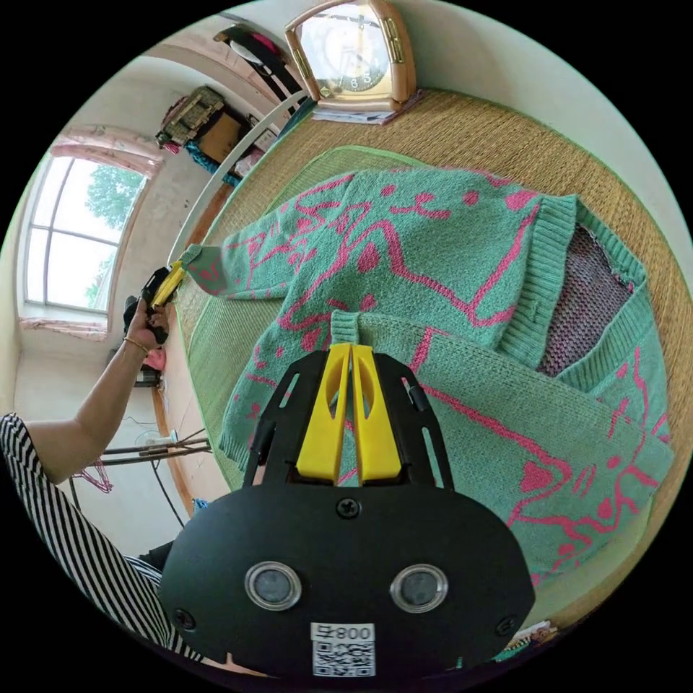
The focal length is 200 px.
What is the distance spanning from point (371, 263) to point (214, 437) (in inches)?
18.10

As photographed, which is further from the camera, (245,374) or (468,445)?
(245,374)

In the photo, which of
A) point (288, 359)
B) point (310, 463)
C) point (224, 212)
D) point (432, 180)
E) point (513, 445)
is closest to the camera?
point (310, 463)

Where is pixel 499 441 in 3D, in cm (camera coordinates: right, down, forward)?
(12.4, 7.4, 13.1)

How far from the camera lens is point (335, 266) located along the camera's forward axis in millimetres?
212

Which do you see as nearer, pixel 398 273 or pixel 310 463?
pixel 310 463

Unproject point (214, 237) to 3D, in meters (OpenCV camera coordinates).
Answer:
(-0.393, -0.334, 0.460)

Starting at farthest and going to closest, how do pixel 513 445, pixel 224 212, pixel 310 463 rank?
pixel 224 212 → pixel 513 445 → pixel 310 463

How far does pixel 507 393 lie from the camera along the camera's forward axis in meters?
0.128

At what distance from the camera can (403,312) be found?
7.50 inches

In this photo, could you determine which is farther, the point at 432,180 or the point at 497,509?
the point at 432,180

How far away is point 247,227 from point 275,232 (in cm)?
11.7

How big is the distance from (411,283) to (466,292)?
5.3cm

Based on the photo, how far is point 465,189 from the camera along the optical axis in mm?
149

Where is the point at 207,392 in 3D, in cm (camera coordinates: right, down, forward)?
(-32.4, 9.1, 39.3)

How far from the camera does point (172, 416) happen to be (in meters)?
2.230

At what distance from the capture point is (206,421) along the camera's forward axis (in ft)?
1.274

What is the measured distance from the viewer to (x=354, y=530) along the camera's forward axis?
3.9 cm

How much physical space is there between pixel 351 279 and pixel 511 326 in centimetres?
16.2

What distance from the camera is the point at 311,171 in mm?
289

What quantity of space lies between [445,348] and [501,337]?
52mm

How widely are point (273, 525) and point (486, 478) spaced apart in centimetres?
18.3

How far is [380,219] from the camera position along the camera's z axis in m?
0.194
